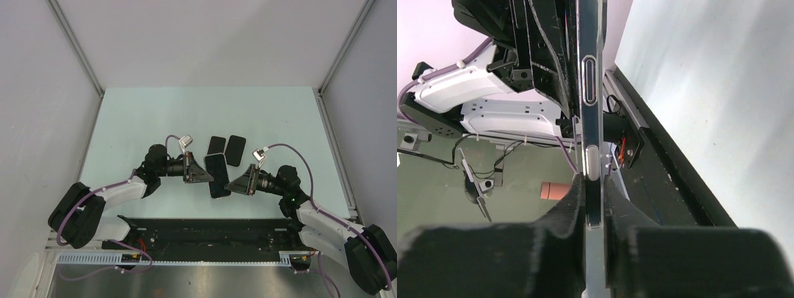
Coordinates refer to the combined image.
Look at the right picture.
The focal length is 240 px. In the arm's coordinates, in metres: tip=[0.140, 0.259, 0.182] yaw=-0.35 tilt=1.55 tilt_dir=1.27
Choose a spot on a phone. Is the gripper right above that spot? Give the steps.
Phone: pixel (590, 93)
Spot straight below the gripper: (793, 209)
Error right in the picture ≈ 0.059 m (measured in the arm's xy plane; from this camera angle, the point appears left of the landing spot)
Error up in the picture ≈ 0.005 m
Picture right, in the arm's axes = (cos(yaw), sin(yaw)) = (cos(-0.35), sin(-0.35)) = (0.939, -0.343)
Picture up, in the arm's axes = (-sin(yaw), cos(yaw)) = (0.343, 0.939)
Move = error right * picture right + error up * picture up = 0.059 * (0.939, -0.343) + 0.005 * (0.343, 0.939) = (0.057, -0.016) m
New position = tip + move = (0.140, 0.259) + (0.057, -0.016) = (0.197, 0.243) m
Length of the move = sqrt(0.057^2 + (-0.016)^2) = 0.059 m
Lined up (within 0.02 m)? 0.059 >= 0.02, so no
